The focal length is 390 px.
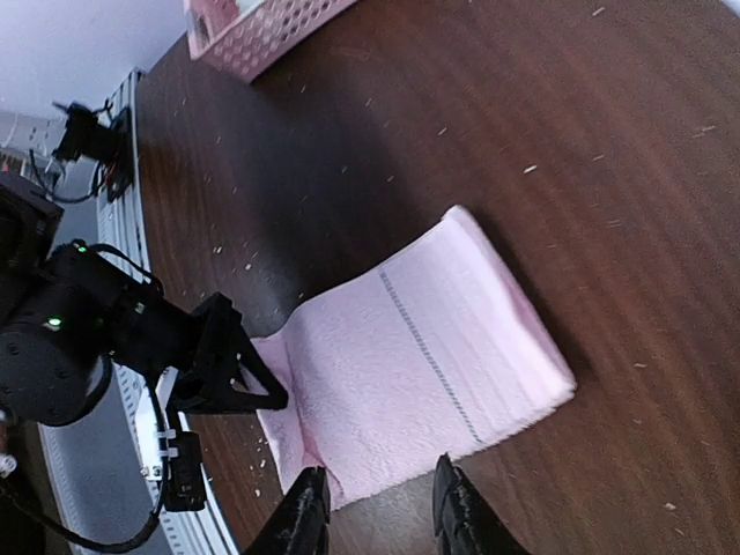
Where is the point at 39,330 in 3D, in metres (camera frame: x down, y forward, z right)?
(0.025, 0.133, -0.155)

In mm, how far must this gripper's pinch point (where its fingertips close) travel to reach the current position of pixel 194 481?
178

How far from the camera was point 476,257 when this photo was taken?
266 mm

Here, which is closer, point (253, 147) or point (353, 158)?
point (353, 158)

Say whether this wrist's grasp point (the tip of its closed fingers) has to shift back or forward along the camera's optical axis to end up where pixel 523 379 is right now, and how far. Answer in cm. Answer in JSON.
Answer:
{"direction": "forward", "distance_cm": 14.4}

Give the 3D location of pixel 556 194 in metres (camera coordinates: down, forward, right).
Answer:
(-0.058, 0.259, 0.131)

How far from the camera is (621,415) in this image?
0.705ft

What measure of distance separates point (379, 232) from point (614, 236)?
7.08 inches

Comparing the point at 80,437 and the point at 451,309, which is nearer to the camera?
the point at 451,309

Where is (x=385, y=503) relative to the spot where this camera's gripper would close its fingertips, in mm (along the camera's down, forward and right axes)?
(124, 179, 6)

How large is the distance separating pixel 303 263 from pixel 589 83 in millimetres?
288

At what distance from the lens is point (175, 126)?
0.48 metres

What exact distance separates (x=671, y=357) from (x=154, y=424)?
0.34 m

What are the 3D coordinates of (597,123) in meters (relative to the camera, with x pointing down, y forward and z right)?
(-0.116, 0.252, 0.169)

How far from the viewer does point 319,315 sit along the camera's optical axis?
12.34 inches

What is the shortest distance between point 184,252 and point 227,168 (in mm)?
109

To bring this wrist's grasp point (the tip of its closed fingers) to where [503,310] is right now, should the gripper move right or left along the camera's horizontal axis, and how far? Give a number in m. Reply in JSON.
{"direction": "right", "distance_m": 0.084}

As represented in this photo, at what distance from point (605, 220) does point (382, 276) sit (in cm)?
17.0

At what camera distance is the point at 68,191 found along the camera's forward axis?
64.1 centimetres

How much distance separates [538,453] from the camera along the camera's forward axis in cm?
23.4

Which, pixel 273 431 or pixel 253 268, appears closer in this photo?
pixel 273 431

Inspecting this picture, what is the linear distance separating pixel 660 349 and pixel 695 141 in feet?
0.52

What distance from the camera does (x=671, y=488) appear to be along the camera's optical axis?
18.7 cm

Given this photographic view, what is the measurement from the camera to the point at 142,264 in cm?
45.4

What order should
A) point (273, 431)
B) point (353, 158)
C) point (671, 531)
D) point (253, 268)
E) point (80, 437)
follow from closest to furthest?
1. point (671, 531)
2. point (273, 431)
3. point (353, 158)
4. point (253, 268)
5. point (80, 437)

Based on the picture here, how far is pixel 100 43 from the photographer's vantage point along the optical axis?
1.733 feet

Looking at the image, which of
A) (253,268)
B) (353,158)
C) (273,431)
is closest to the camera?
(273,431)
